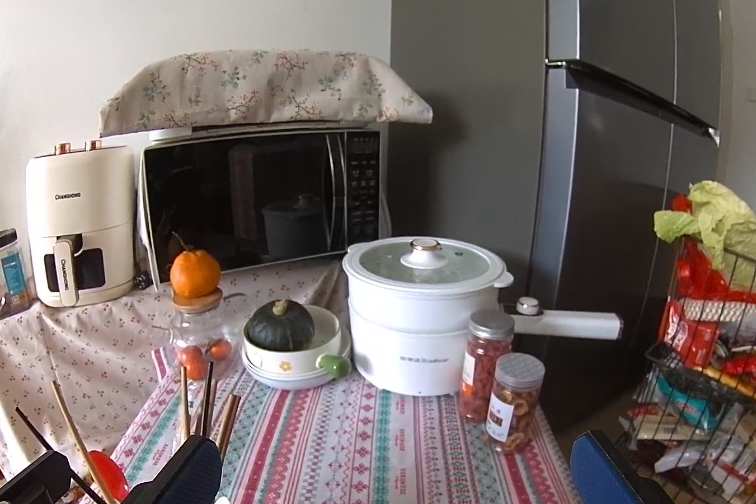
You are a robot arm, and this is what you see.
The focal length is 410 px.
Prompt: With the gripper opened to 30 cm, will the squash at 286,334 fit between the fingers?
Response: yes

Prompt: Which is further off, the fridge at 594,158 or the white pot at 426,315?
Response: fridge

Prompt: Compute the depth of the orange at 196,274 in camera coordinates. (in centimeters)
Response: 57.7

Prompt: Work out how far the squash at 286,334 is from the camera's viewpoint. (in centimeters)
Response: 59.2

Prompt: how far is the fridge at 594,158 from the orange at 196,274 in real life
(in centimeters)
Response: 70.7

